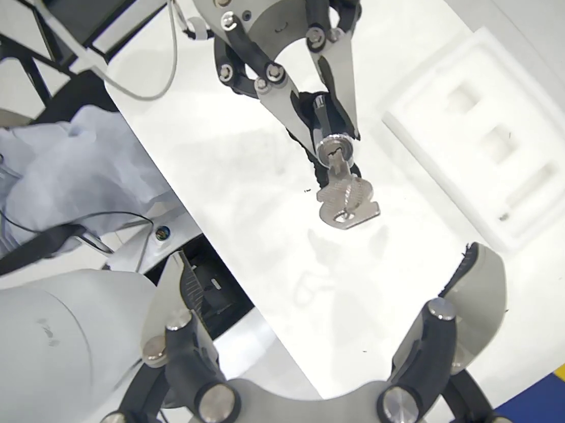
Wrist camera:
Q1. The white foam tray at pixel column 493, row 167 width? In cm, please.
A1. about 21.7 cm

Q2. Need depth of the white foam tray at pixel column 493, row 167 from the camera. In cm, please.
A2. about 37.5 cm

